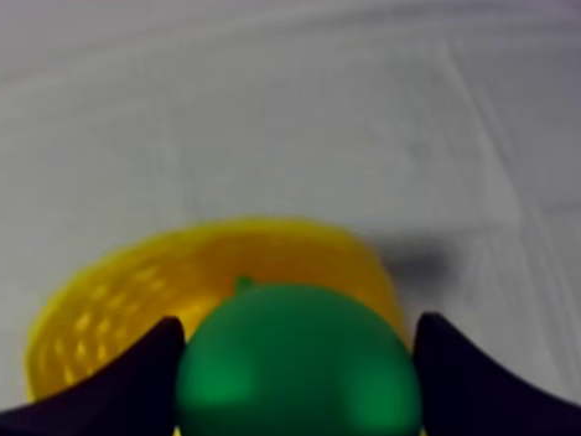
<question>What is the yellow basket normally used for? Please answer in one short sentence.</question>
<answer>It is normally used for holding or carrying items.</answer>
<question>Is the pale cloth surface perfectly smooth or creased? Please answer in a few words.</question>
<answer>It is creased.</answer>
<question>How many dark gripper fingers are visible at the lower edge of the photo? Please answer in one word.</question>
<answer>Two</answer>
<question>Based on this photo, what's the distance between pixel <449, 68> and pixel <169, 24>? I need it in centimeters.</question>
<answer>23.6 cm</answer>
<question>Checking: how far is pixel <190, 10> from the yellow basket at <124, 305>? I need it in centimeters.</question>
<answer>24.0 cm</answer>
<question>Please report the distance between the lens and the yellow basket at <124, 305>. I need it in centimeters.</question>
<answer>25.2 cm</answer>
<question>How far away from the viewer does pixel <169, 24> sit? I need it in centimeters.</question>
<answer>36.2 cm</answer>
